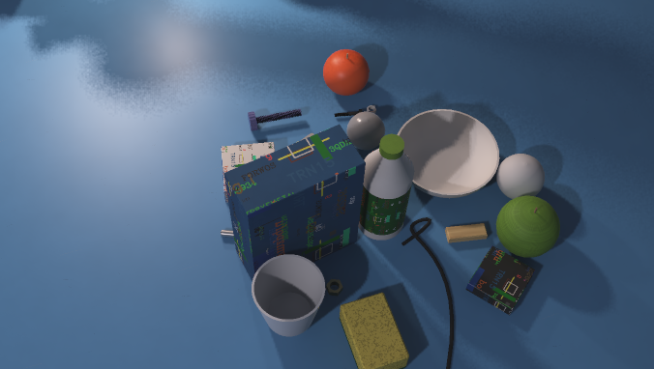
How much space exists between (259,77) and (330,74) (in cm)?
12.6

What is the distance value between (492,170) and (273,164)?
1.177ft

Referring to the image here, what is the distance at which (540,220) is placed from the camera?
1036 mm

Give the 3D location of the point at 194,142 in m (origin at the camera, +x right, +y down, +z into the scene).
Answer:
(-0.198, -0.063, 1.183)

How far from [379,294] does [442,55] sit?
462 millimetres

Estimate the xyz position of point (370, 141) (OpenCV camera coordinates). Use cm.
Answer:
(6.2, -6.2, 114.4)

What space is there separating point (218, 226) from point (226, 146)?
0.396 ft

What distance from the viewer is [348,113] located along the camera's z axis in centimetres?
120.9

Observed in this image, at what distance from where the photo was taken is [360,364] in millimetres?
974

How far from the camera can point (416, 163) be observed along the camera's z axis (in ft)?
3.825

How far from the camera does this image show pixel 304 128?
120.1 centimetres

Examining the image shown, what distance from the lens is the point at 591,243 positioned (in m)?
1.106

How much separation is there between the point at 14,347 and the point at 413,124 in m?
0.623

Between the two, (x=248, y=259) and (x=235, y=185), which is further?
(x=248, y=259)

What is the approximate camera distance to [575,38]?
131.5 cm

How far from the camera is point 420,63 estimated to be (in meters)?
1.277

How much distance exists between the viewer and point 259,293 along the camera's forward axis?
0.997 metres

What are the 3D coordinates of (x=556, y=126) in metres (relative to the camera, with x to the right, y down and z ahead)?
(0.354, -0.090, 1.215)
